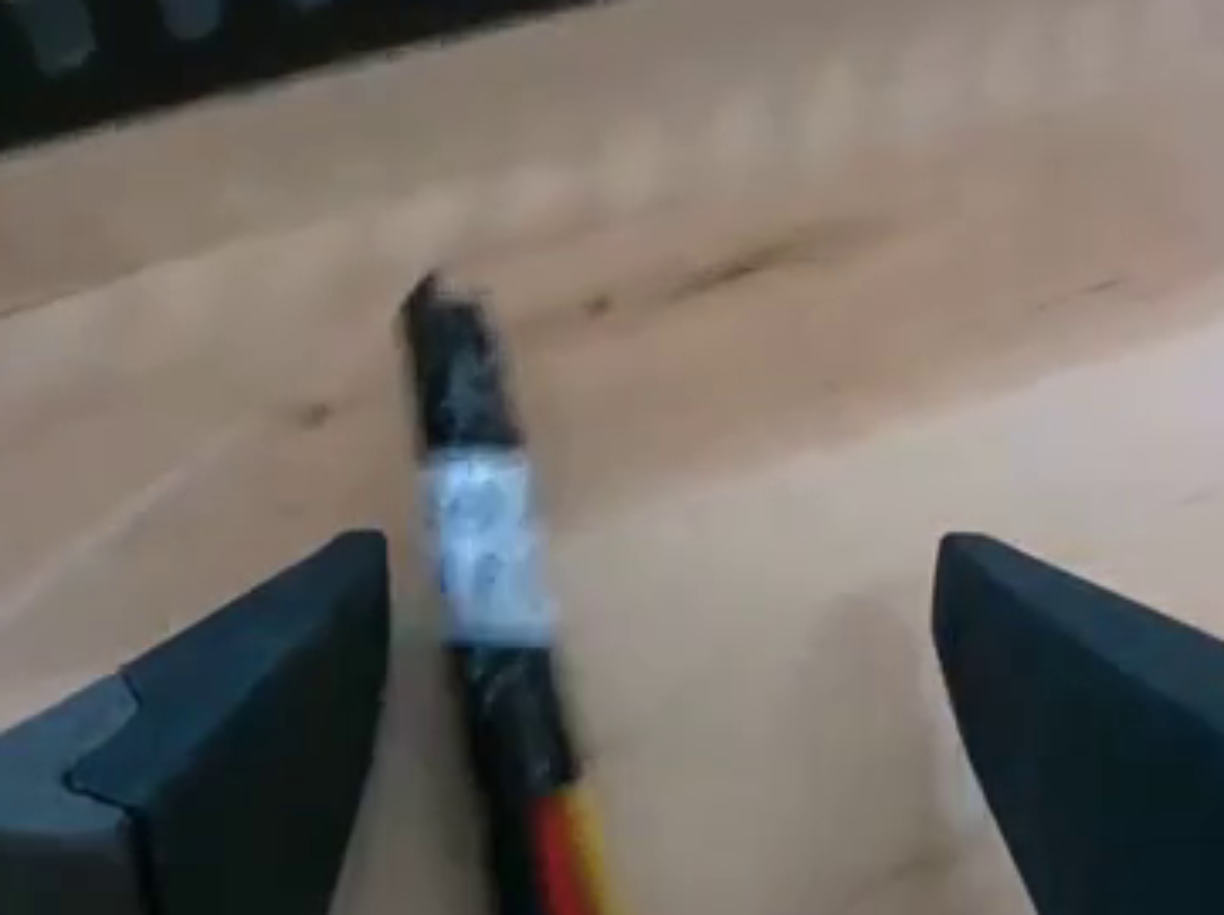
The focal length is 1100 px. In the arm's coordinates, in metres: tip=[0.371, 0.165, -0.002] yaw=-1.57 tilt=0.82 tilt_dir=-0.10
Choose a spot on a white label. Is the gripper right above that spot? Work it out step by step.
White label: at (476, 489)
Going straight down, the gripper lands at: (635, 626)
Error right in the image ≈ -0.019 m
Error up in the image ≈ 0.012 m
Image right, in the arm's axes = (cos(yaw), sin(yaw)) = (cos(-1.57), sin(-1.57)) = (0.001, -1.000)
Image up, in the arm's axes = (-sin(yaw), cos(yaw)) = (1.000, 0.001)
Move = error right · image right + error up · image up = -0.019 · (0.001, -1.000) + 0.012 · (1.000, 0.001) = (0.012, 0.019) m
Goal = tip + move = (0.371, 0.165) + (0.012, 0.019) = (0.383, 0.184) m
Distance to move = √(0.012² + 0.019²) = 0.022 m
Lined up (within 0.02 m)? 0.022 ≥ 0.02, so no
